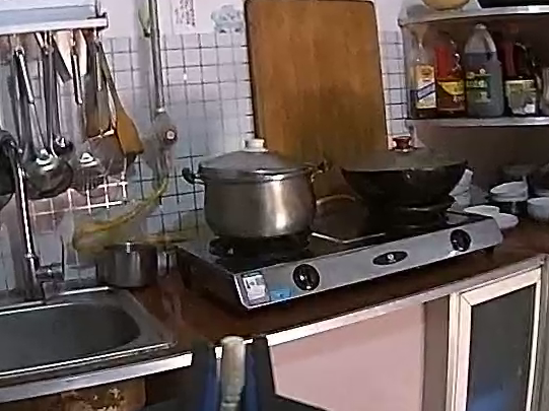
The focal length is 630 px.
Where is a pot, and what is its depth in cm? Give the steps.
Location: (260, 196)
Endpoints: (204, 189), (312, 189)
Size in pixels = 312 − 204 = 108 px
True size ≈ 22.9 cm
Depth = focal length × true size / size in pixels = 630 × 22.9 / 108 = 133.6 cm
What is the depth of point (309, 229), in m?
1.366
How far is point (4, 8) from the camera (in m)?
1.381
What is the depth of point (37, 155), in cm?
138.2
